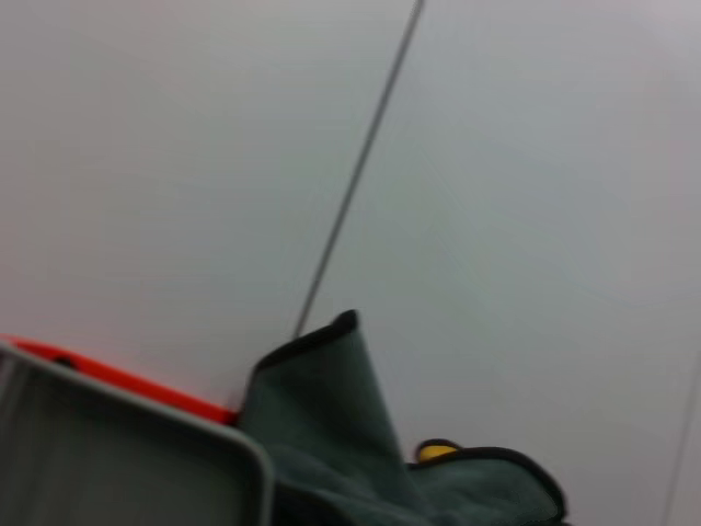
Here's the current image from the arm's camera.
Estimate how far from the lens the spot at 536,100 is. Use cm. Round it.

57 cm

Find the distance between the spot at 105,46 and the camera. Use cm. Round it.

42 cm

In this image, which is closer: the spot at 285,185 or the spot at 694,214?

The spot at 285,185

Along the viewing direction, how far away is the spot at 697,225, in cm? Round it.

63 cm

